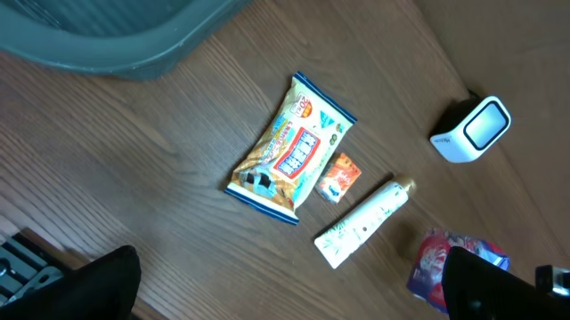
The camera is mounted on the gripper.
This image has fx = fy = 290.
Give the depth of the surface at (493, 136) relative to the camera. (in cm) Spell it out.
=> fifty-six centimetres
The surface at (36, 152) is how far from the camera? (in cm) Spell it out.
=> thirty-six centimetres
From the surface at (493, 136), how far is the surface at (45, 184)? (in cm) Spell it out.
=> seventy-five centimetres
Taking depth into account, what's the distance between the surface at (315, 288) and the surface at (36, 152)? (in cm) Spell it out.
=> forty-seven centimetres
